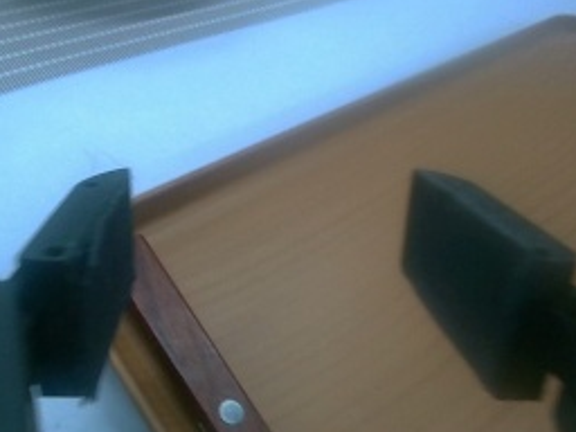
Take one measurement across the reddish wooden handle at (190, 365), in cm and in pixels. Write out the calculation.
Physical size: about 1.4 cm
Opposite edges: (176, 375), (216, 349)
Size in pixels = sqrt((216 - 176)^2 + (375 - 349)^2) = 48 px
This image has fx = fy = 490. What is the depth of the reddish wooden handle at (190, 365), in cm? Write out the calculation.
Distance = focal length * physical size / size in pixels = 490 * 1.4 / 48 = 14.3 cm
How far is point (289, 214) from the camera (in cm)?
18.7
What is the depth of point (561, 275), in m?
0.07
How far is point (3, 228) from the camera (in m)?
0.17
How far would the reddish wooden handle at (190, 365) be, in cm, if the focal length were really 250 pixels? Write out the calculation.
Distance = focal length * physical size / size in pixels = 250 * 1.4 / 48 = 7.3 cm
